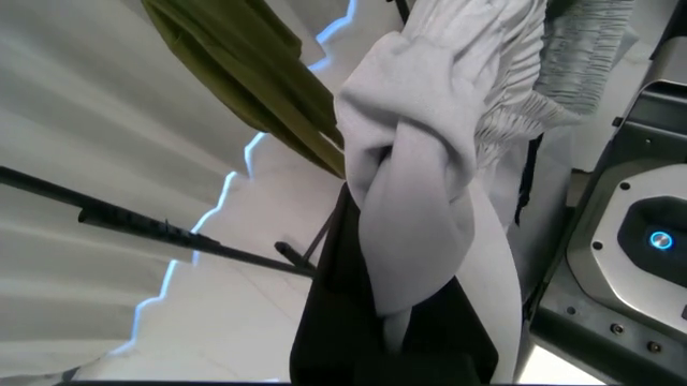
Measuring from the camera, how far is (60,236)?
1.074 metres

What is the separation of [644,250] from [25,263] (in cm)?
143.5

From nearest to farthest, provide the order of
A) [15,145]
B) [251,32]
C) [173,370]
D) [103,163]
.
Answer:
[251,32], [15,145], [103,163], [173,370]

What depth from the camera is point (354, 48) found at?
1.489 m

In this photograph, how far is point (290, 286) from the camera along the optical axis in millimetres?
1201

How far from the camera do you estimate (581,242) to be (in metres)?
0.317

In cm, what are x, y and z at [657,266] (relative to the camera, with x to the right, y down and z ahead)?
(27.0, 6.0, 29.2)

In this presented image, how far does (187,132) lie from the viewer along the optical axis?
1.231 metres

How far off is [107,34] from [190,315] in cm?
99.1

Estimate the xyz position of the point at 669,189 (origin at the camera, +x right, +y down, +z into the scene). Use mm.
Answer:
(287, -6, 300)

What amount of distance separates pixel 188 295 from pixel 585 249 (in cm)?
138.7

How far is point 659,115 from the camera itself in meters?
0.328

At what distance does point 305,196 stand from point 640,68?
110.6 cm

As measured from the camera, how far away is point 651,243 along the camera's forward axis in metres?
0.304

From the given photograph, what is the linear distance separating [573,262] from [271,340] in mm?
1044

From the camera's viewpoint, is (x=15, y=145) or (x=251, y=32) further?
(x=15, y=145)

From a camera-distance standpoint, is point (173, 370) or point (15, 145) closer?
point (15, 145)

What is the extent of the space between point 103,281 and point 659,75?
154.3cm

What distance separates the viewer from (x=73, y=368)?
136.4cm

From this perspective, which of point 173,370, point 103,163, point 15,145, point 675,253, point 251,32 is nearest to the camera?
point 675,253

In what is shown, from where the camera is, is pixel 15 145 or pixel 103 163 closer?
pixel 15 145

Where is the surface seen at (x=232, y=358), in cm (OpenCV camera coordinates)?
(-37.5, 56.5, 119.6)

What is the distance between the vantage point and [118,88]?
1.009 meters
